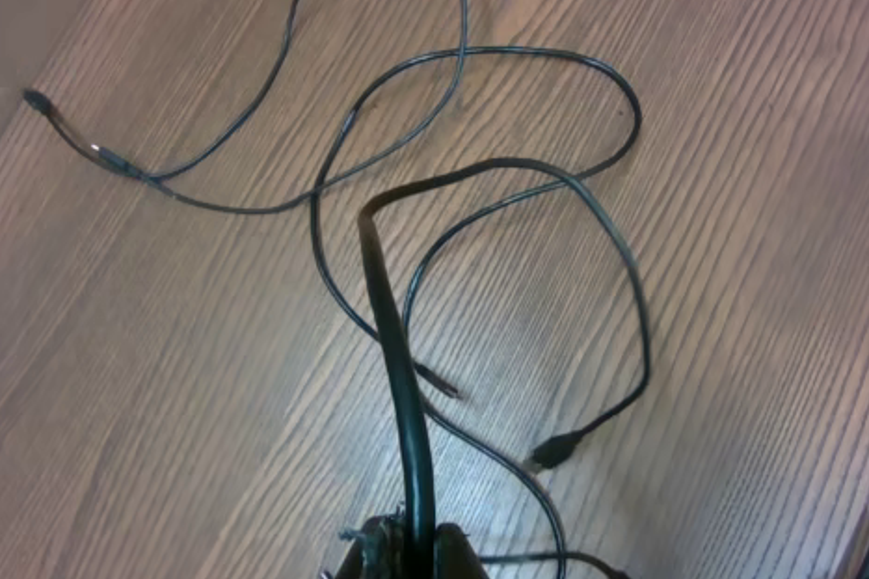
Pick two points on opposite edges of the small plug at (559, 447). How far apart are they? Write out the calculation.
Real size ≈ 4.1 cm
Edges: (529, 468), (580, 434)
Size in pixels = sqrt((580 - 529)^2 + (468 - 434)^2) = 61 px
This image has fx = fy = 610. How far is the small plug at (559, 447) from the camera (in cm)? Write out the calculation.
Depth = focal length * real size / size in pixels = 610 * 4.1 / 61 = 41.0 cm
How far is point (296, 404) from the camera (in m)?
0.439
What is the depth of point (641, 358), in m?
0.403
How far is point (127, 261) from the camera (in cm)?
49.1
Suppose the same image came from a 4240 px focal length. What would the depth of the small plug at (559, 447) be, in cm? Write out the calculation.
Depth = focal length * real size / size in pixels = 4240 * 4.1 / 61 = 285.0 cm
